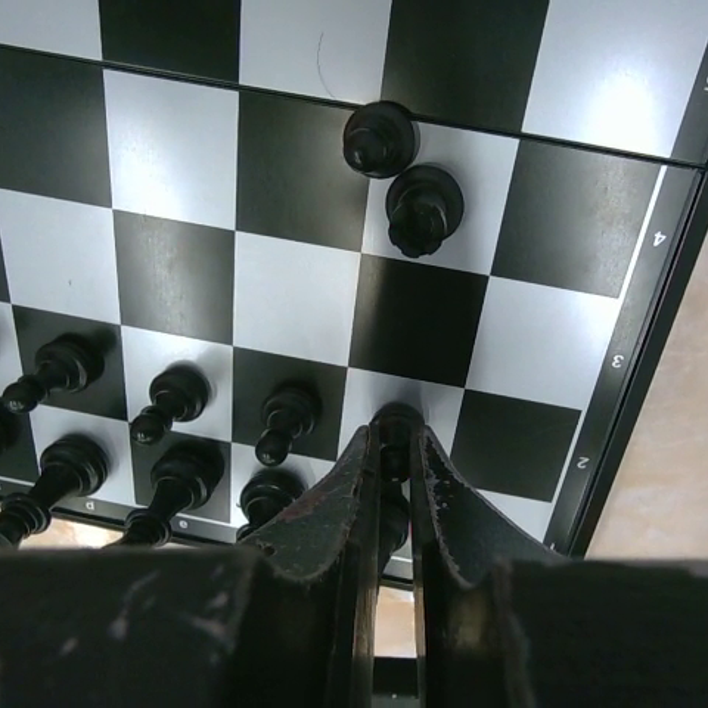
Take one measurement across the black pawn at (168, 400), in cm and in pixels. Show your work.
Real size ≈ 2.4 cm
Endpoints: (130, 425), (204, 379)
Apparent size = √((204 − 130)² + (425 − 379)²) = 87 px
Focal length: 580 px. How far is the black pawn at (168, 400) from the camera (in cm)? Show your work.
Distance from the camera = focal length × real size / apparent size = 580 × 2.4 / 87 = 16.0 cm
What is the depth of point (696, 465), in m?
0.175
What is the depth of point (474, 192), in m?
0.131
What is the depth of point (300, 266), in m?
0.143
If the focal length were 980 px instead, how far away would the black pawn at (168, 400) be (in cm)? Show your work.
Distance from the camera = focal length × real size / apparent size = 980 × 2.4 / 87 = 27.0 cm
